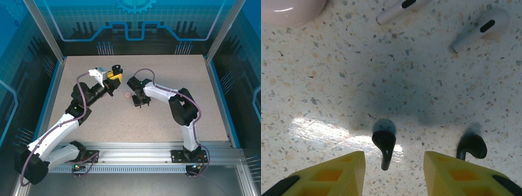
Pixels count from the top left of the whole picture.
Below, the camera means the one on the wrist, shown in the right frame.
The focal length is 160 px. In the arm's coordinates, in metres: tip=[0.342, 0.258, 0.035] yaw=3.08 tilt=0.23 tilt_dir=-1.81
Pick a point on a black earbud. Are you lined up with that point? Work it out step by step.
Black earbud: at (384, 143)
Going straight down, the gripper lands at: (393, 147)
Gap right in the image ≈ -0.006 m
Gap up in the image ≈ 0.003 m
Image right, in the arm's axes = (cos(yaw), sin(yaw)) = (cos(3.08), sin(3.08)) = (-0.998, 0.062)
Image up, in the arm's axes = (-sin(yaw), cos(yaw)) = (-0.062, -0.998)
Move = gap right × image right + gap up × image up = -0.006 × (-0.998, 0.062) + 0.003 × (-0.062, -0.998) = (0.006, -0.003) m
Goal = tip + move = (0.342, 0.258) + (0.006, -0.003) = (0.348, 0.255) m
Distance to move = √(0.006² + (-0.003)²) = 0.007 m
Lined up (within 0.02 m)? 0.007 < 0.02, so yes
